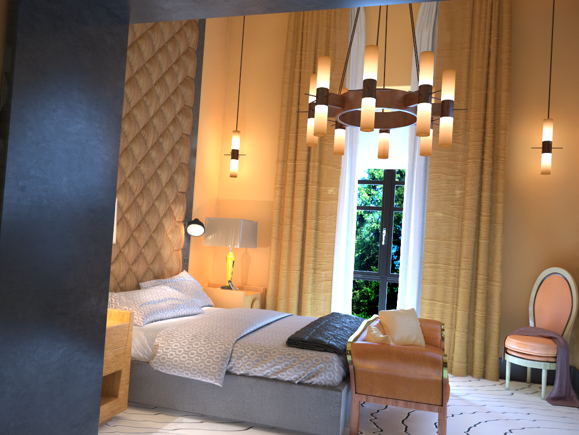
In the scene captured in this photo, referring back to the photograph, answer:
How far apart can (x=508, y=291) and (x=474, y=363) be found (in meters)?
0.80

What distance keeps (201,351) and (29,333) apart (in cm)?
165

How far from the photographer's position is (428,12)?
5.35 meters

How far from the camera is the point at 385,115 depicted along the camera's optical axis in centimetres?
390

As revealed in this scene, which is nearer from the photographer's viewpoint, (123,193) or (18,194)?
(18,194)

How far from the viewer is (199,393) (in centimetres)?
330

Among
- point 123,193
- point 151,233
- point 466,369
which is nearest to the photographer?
point 123,193

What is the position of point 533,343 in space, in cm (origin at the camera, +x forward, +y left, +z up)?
(435, -212, -100)

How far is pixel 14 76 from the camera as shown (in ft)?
5.30

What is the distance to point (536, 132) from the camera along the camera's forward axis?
5.07 metres

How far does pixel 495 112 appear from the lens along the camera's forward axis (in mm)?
5051

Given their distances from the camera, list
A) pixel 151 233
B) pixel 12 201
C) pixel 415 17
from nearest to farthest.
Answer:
pixel 12 201
pixel 151 233
pixel 415 17

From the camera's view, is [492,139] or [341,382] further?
[492,139]

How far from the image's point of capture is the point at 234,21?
6087 millimetres

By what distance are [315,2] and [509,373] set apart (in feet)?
12.9

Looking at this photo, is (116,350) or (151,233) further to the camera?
(151,233)

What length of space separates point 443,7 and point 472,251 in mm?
2552

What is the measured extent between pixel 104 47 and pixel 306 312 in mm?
3878

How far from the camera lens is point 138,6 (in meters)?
2.00

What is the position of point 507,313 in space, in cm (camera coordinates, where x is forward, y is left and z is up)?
(506, -220, -86)

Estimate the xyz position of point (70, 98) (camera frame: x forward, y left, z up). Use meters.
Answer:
(1.86, 0.81, 0.48)

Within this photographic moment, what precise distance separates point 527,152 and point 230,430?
3949 millimetres

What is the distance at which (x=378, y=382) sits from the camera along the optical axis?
314cm
